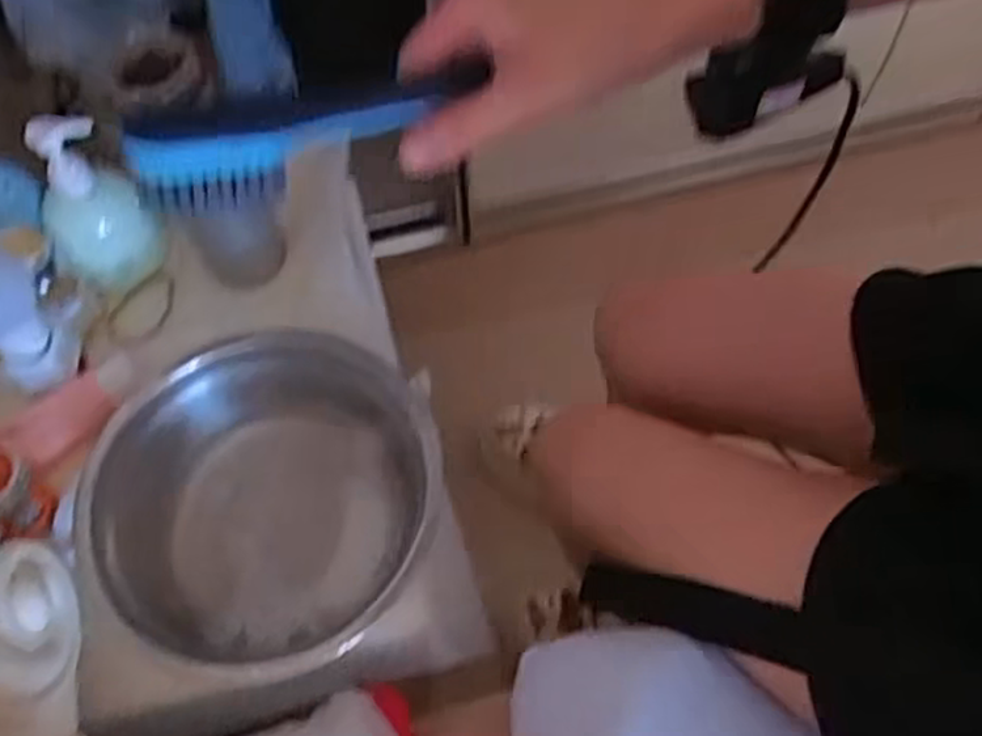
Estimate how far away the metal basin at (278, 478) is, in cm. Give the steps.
Opposite edges: (92, 496), (425, 496)
True size ≈ 21.6 cm
Apparent size = 425 - 92 = 333 px
Focal length ≈ 920 px
Distance from the camera = focal length × true size / apparent size = 920 × 21.6 / 333 = 59.7 cm
